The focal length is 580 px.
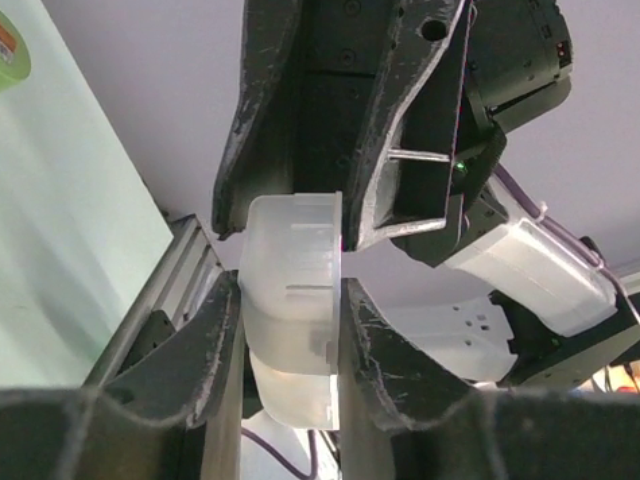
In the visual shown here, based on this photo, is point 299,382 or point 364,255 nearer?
point 299,382

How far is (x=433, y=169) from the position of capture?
201mm

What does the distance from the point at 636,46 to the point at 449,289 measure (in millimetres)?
385

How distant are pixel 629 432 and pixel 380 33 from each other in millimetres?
185

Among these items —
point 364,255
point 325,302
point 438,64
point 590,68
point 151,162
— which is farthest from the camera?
point 364,255

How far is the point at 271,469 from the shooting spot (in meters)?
0.742

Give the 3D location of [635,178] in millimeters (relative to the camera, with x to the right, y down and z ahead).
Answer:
(403, -79, 745)

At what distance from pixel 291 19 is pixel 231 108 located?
553mm

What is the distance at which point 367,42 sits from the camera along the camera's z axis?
0.660 feet

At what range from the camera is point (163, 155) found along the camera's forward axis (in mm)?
745

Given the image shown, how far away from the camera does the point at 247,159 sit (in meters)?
0.147

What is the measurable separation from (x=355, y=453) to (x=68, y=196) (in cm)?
50.6

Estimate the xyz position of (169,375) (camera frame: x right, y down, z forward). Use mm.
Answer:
(-22, 19, 84)

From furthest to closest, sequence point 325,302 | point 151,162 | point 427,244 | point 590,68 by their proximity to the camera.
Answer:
point 151,162 > point 590,68 > point 427,244 > point 325,302

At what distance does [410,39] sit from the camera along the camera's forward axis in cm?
17.5

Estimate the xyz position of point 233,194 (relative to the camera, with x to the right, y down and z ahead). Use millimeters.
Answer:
(-21, -11, 142)

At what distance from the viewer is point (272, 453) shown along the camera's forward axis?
0.762 m

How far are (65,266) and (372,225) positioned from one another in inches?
15.82

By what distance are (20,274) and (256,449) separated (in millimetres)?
401

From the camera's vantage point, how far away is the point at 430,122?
0.198 meters

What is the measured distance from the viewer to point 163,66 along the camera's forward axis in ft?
2.277

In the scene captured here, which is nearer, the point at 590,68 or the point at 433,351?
the point at 433,351

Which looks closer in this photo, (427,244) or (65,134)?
(427,244)
